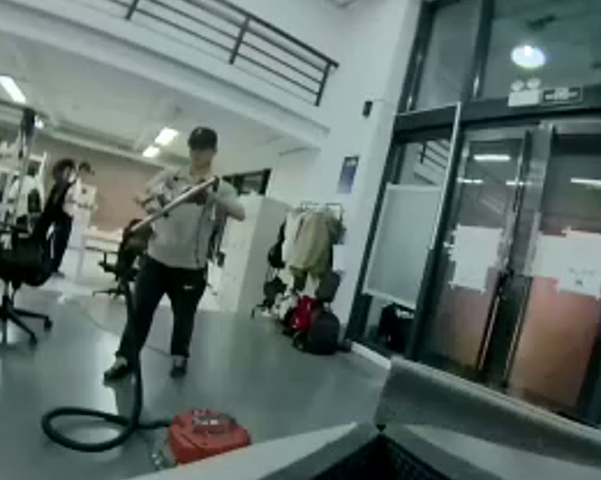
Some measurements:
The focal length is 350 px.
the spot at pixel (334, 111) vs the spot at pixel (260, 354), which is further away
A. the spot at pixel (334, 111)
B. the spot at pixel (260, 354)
A.
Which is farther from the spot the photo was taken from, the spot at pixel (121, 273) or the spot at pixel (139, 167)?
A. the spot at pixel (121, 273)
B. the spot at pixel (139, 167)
B.
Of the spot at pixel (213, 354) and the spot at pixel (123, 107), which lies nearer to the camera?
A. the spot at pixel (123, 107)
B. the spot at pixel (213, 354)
B.
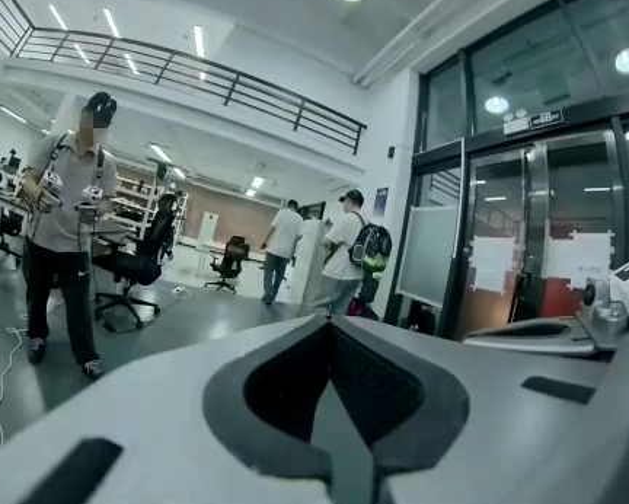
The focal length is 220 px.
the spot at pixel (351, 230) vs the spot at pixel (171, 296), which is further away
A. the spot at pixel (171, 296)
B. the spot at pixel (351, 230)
A.
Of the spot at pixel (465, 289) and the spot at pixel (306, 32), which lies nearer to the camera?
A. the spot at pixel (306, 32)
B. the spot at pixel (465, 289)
B.
